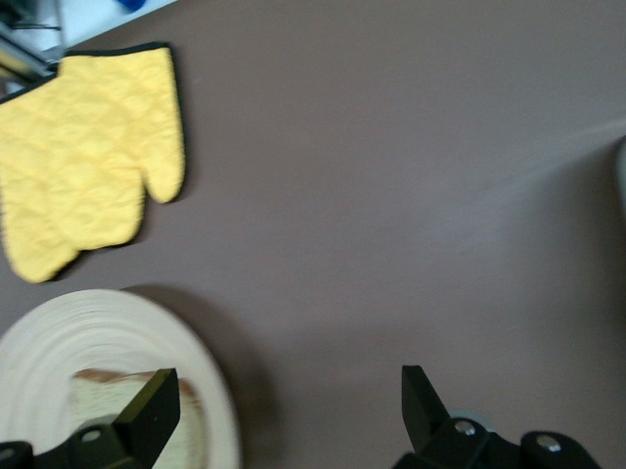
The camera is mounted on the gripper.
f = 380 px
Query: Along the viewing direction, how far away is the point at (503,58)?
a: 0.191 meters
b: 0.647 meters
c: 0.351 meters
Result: c
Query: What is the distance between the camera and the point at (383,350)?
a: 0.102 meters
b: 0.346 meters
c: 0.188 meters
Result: b
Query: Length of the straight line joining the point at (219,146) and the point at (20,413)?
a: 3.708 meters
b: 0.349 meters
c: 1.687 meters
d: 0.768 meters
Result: b
